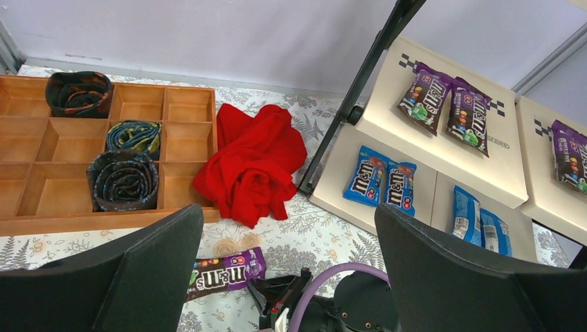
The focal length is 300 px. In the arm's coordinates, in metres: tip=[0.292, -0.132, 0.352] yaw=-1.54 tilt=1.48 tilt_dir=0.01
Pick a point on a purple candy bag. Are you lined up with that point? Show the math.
Purple candy bag: pixel (421, 104)
Spot straight below the gripper: (229, 313)
Error right in the picture ≈ 0.199 m
Error up in the picture ≈ 0.222 m
Picture right, in the arm's axes = (cos(yaw), sin(yaw)) = (cos(-1.54), sin(-1.54)) = (0.031, -1.000)
Picture up, in the arm's axes = (-sin(yaw), cos(yaw)) = (1.000, 0.031)
Move = error right × picture right + error up × picture up = 0.199 × (0.031, -1.000) + 0.222 × (1.000, 0.031) = (0.228, -0.192) m
New position = tip + move = (0.292, -0.132) + (0.228, -0.192) = (0.520, -0.324) m
Length of the move = √(0.228² + (-0.192)²) = 0.298 m
Lined up (within 0.02 m)? 0.298 ≥ 0.02, so no
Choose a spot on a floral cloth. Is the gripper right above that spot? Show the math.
Floral cloth: pixel (314, 241)
Spot straight below the gripper: (229, 313)
Error right in the picture ≈ 0.130 m
Error up in the picture ≈ 0.118 m
Picture right, in the arm's axes = (cos(yaw), sin(yaw)) = (cos(-1.54), sin(-1.54)) = (0.031, -1.000)
Picture up, in the arm's axes = (-sin(yaw), cos(yaw)) = (1.000, 0.031)
Move = error right × picture right + error up × picture up = 0.130 × (0.031, -1.000) + 0.118 × (1.000, 0.031) = (0.122, -0.126) m
New position = tip + move = (0.292, -0.132) + (0.122, -0.126) = (0.414, -0.258) m
Length of the move = √(0.122² + (-0.126)²) = 0.175 m
Lined up (within 0.02 m)? 0.175 ≥ 0.02, so no
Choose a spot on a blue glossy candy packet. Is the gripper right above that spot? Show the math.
Blue glossy candy packet: pixel (363, 188)
Spot straight below the gripper: (229, 313)
Error right in the picture ≈ 0.211 m
Error up in the picture ≈ 0.209 m
Picture right, in the arm's axes = (cos(yaw), sin(yaw)) = (cos(-1.54), sin(-1.54)) = (0.031, -1.000)
Picture up, in the arm's axes = (-sin(yaw), cos(yaw)) = (1.000, 0.031)
Move = error right × picture right + error up × picture up = 0.211 × (0.031, -1.000) + 0.209 × (1.000, 0.031) = (0.216, -0.205) m
New position = tip + move = (0.292, -0.132) + (0.216, -0.205) = (0.508, -0.337) m
Length of the move = √(0.216² + (-0.205)²) = 0.298 m
Lined up (within 0.02 m)? 0.298 ≥ 0.02, so no
